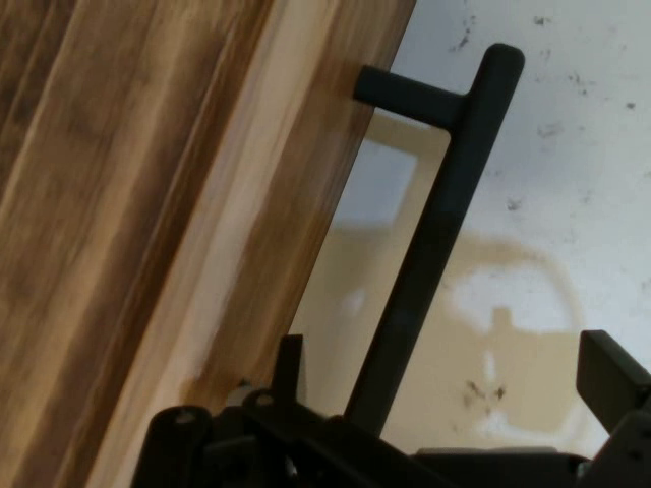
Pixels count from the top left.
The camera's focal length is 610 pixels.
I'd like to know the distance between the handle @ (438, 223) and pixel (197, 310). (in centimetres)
8.9 centimetres
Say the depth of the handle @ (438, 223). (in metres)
0.217 metres
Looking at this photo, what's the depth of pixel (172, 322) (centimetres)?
17.9 centimetres
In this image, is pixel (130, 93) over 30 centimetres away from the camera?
no
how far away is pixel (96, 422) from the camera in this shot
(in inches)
7.0 inches
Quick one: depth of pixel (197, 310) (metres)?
0.183 metres
